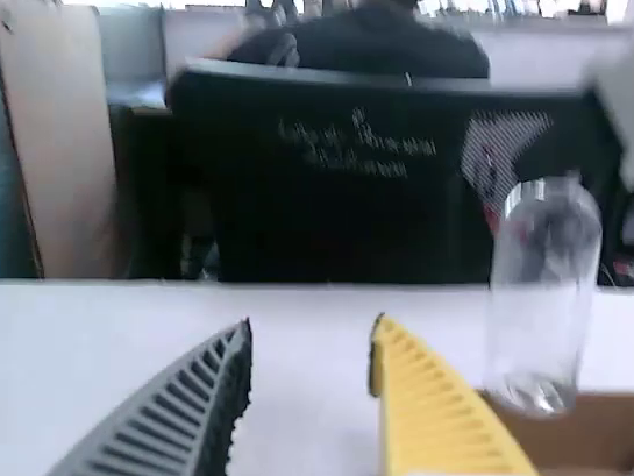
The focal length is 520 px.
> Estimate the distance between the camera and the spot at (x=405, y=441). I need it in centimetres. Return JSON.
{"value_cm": 9}
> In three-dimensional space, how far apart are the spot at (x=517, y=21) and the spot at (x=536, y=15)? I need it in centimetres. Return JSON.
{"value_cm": 9}
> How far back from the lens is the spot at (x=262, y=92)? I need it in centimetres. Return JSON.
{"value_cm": 56}
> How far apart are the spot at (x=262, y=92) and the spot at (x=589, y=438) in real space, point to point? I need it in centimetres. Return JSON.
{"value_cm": 43}
